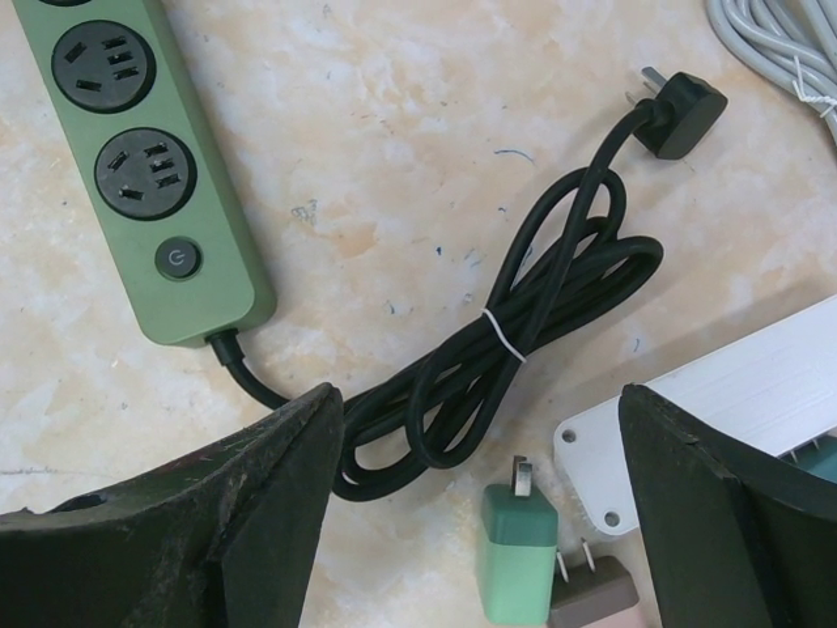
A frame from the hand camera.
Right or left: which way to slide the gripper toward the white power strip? right
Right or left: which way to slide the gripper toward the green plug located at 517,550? right
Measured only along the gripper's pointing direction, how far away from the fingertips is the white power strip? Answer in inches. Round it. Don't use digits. two inches
